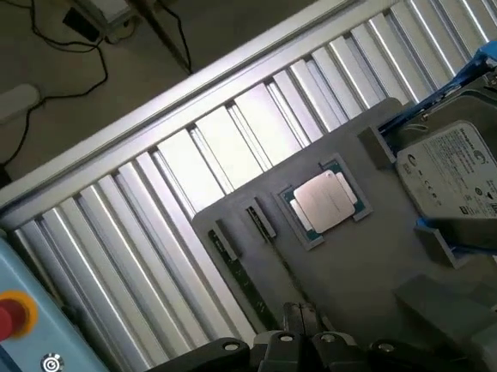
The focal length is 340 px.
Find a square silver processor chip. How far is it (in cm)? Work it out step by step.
Position in the image: (327, 199)
Edge pixels: (299, 216), (349, 186)
Size in pixels = √((349 - 299)² + (216 - 186)²) = 58 px
Actual size ≈ 4.8 cm
Depth = focal length · actual size / size in pixels = 340 · 4.8 / 58 = 28.1 cm
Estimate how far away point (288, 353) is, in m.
0.097
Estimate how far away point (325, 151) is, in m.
0.290
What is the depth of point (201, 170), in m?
0.298
